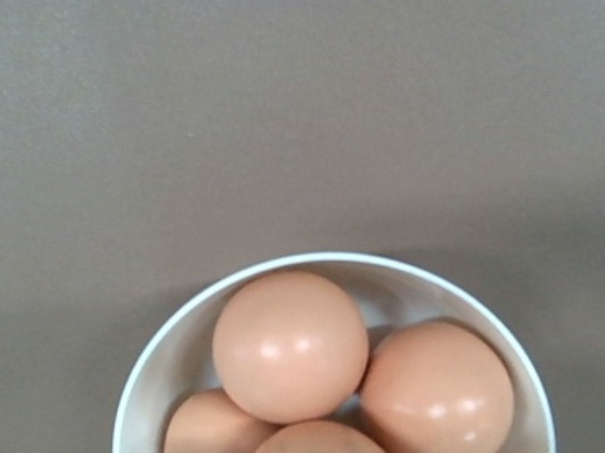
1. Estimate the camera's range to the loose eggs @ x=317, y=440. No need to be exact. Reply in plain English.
15 centimetres, roughly.
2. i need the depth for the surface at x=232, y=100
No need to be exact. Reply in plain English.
Roughly 20 centimetres from the viewpoint.
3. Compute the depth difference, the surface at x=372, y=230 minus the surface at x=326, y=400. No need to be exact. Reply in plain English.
The surface at x=372, y=230 sits 4 centimetres further back.
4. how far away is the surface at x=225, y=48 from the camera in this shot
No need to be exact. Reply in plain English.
About 19 centimetres from the camera.
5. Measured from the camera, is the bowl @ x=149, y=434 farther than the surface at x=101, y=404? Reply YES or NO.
NO
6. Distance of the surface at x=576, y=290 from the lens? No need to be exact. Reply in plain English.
About 20 centimetres.
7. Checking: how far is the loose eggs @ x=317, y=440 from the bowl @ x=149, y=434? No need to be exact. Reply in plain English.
I get 6 centimetres.
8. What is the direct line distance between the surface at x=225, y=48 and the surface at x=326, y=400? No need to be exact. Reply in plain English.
Around 11 centimetres, point to point.
